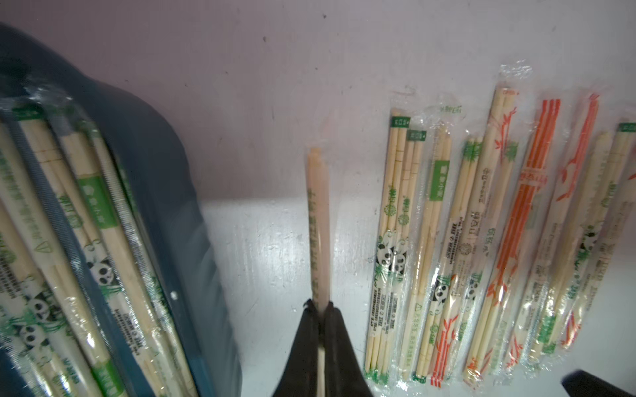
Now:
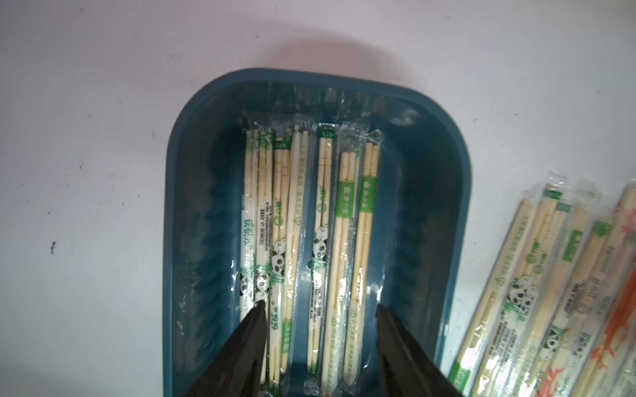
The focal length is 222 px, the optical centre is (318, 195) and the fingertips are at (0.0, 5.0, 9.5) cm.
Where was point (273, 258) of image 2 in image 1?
[30, 305]
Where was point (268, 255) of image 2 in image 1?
[22, 302]
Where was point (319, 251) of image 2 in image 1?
[100, 275]
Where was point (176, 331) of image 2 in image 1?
out of view
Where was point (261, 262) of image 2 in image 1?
[15, 313]
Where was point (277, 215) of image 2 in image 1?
[4, 250]
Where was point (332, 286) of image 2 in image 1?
[139, 310]
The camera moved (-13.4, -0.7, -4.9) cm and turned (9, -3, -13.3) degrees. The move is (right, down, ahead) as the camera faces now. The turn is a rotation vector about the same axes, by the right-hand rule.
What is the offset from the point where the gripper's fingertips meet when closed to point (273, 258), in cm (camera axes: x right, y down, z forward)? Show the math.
Same point in image 1: (30, 305)
Lens distortion: small
Corrected for the turn = (30, 305) rotated by (-9, 3, 13.3) degrees = (21, 271)
Shift in x = 21 - 273 = -252 px
Pixels from centre = 21 - 318 = -297 px
Depth = (focal length * move right - pixels from centre * move ahead) / shift = (222 * (-13.4) - (-297) * (-4.9)) / (-252) = (-2974.8 - 1455.3) / (-252) = -4430.1 / (-252) = 17.6 cm
Right of the camera: about -3.6 cm
Down from the camera: about 4.7 cm
Offset = (right, down, depth) - fingertips = (-3.6, 4.7, 17.6) - (0.0, 5.0, 9.5) = (-3.6, -0.3, 8.1) cm
Would the fingertips close on that exact spot? no
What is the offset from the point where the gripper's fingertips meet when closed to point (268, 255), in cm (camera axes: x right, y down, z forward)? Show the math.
Same point in image 1: (22, 302)
Lens distortion: small
Corrected for the turn = (22, 302) rotated by (-9, 3, 13.3) degrees = (15, 266)
Shift in x = 15 - 268 = -253 px
Pixels from centre = 15 - 318 = -303 px
Depth = (focal length * move right - pixels from centre * move ahead) / shift = (222 * (-13.4) - (-303) * (-4.9)) / (-253) = (-2974.8 - 1484.7) / (-253) = -4459.5 / (-253) = 17.6 cm
Right of the camera: about -4.0 cm
Down from the camera: about 4.5 cm
Offset = (right, down, depth) - fingertips = (-4.0, 4.5, 17.6) - (0.0, 5.0, 9.5) = (-4.0, -0.5, 8.1) cm
Would the fingertips close on that exact spot? no
